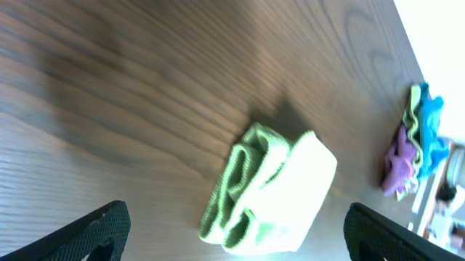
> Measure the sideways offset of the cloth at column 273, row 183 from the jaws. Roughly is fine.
3 centimeters right
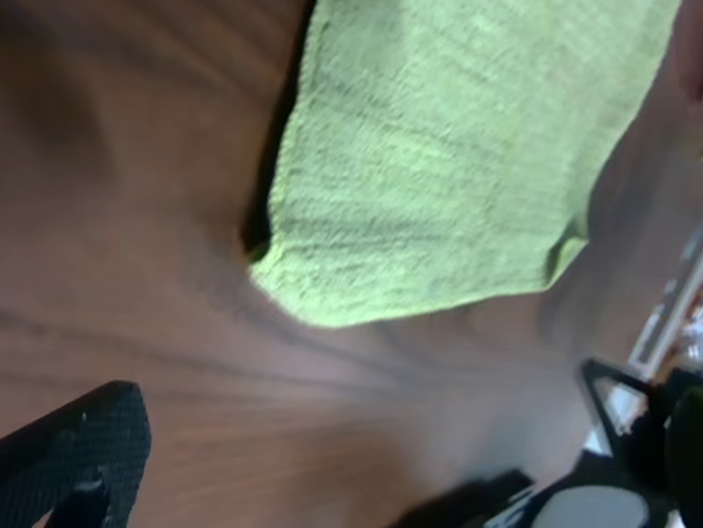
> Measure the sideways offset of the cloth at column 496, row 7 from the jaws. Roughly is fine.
4 centimeters right
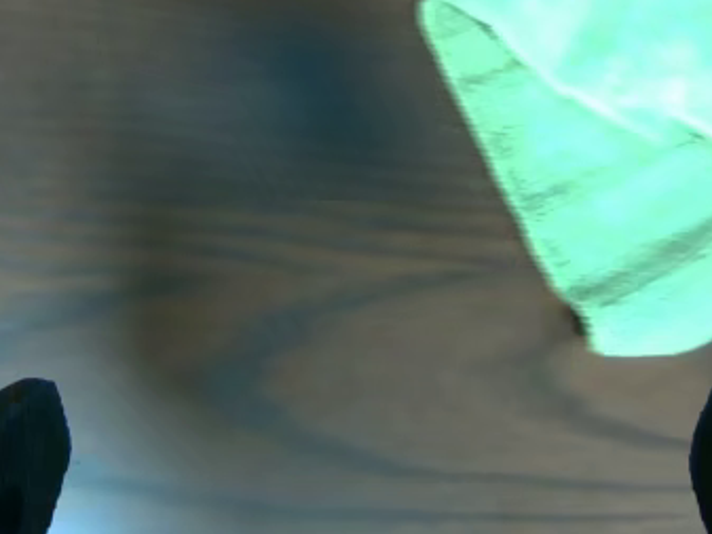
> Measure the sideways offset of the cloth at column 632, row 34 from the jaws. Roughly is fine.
11 centimeters right
